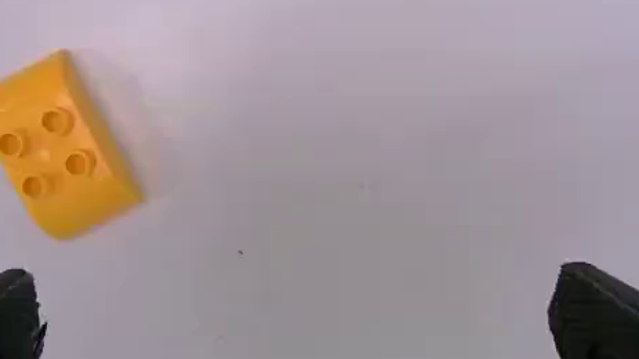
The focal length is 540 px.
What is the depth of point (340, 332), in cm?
21.1
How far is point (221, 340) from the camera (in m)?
0.208
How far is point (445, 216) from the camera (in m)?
0.211
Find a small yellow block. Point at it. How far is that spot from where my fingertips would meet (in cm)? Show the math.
Where the fingertips would meet: pixel (298, 297), depth ~ 9.5 cm
Small yellow block: pixel (48, 134), depth ~ 17.6 cm
Ahead = object depth - fingertip depth = 17.6 - 9.5 = 8.1 cm
Right of the fingertips ~ -8.1 cm
Down from the fingertips ~ -2.3 cm
Straight-line distance = sqrt(ahead**2 + right**2 + down**2) = sqrt(8.1**2 + (-8.1)**2 + (-2.3)**2) = 11.7 cm
